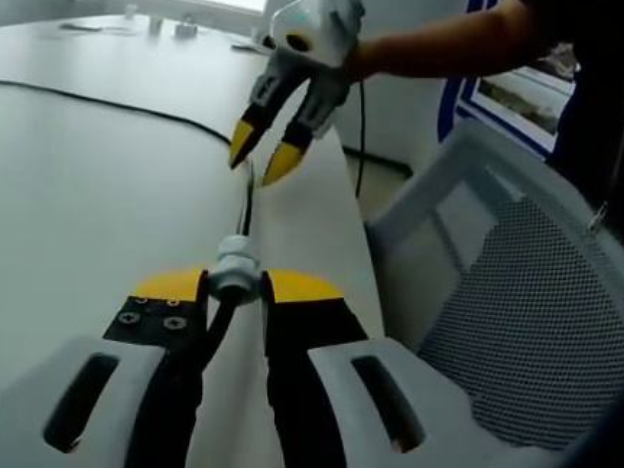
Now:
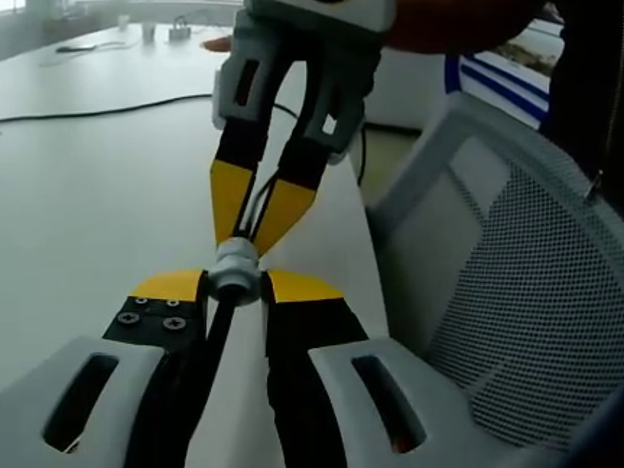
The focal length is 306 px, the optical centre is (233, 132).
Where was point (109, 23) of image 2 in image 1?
[115, 10]
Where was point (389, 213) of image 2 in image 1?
[386, 232]
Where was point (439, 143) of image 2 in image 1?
[445, 168]
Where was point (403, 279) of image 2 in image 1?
[395, 299]
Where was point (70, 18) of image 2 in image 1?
out of view
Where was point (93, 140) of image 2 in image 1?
[87, 116]
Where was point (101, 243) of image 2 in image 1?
[84, 220]
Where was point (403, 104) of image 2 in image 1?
[393, 137]
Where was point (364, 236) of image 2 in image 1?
[358, 251]
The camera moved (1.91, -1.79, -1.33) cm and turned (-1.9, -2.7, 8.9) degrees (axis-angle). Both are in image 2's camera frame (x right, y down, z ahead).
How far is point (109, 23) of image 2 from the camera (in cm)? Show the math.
In image 1: (115, 10)
Lens distortion: too large to triangulate
Depth by eye: about 246.7 cm
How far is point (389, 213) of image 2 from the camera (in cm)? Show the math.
In image 1: (386, 232)
Lens distortion: too large to triangulate
Depth by eye: about 29.5 cm
